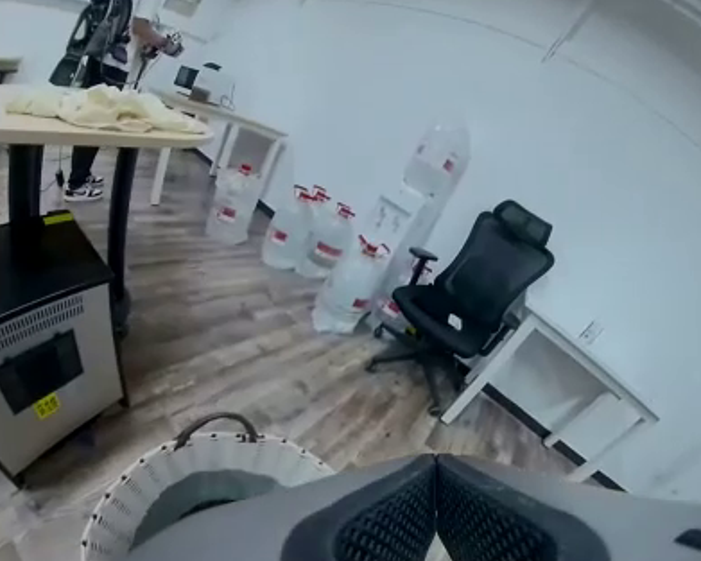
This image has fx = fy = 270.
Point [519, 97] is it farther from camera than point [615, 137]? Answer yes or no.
Yes.
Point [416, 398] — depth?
Relative to the camera, point [416, 398] sits at a depth of 1.36 meters.
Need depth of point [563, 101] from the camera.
Point [563, 101] sits 1.28 meters from the camera.
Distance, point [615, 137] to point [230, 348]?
A straight line from point [615, 137] to point [230, 348] would be 2.50 meters long.
